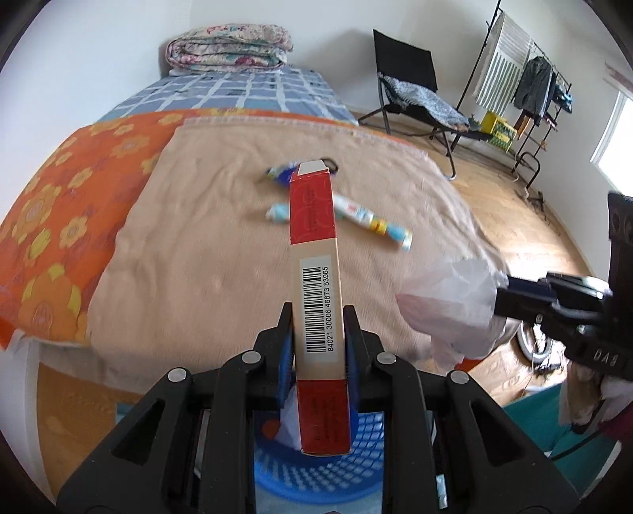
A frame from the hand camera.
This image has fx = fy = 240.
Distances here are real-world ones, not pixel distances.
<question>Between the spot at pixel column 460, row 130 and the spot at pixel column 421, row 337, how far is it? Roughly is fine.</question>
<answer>131 centimetres</answer>
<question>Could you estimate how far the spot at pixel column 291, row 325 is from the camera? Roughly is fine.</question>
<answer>10 centimetres</answer>
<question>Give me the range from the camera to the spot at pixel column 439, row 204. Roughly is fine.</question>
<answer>45 centimetres</answer>
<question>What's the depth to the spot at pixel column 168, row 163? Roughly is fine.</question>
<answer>35 centimetres</answer>
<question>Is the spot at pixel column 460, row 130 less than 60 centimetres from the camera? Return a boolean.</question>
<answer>False</answer>
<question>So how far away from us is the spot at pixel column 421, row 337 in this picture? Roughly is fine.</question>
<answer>26 centimetres</answer>
